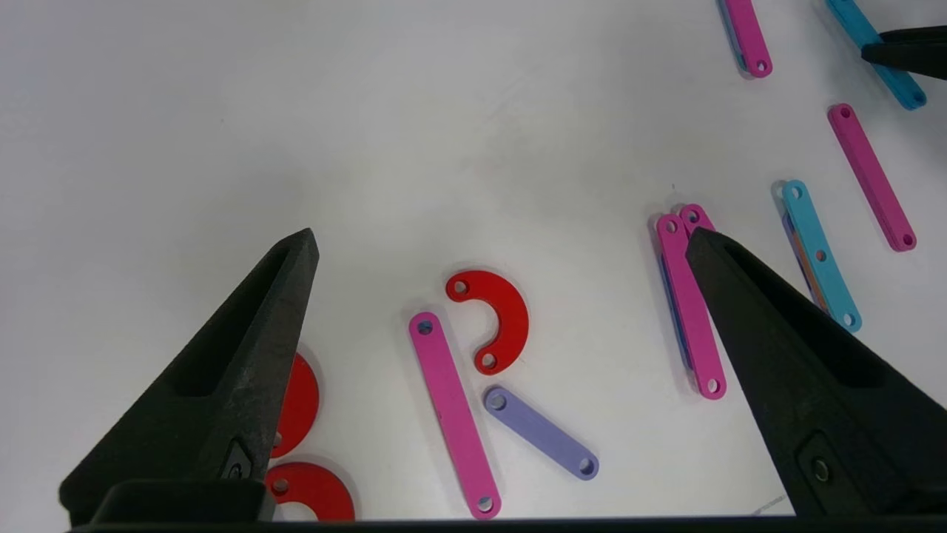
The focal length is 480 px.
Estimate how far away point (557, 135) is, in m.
0.342
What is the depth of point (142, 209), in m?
0.292
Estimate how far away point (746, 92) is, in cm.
37.5
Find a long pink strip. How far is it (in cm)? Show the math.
Pixel: (672, 234)
Edge pixels: (666, 214), (714, 399)
Size in pixels = √((714 − 666)² + (399 − 214)²) = 191 px
Actual size ≈ 13.0 cm
Distance from the camera = focal length × actual size ÷ size in pixels = 480 × 13.0 ÷ 191 = 32.7 cm
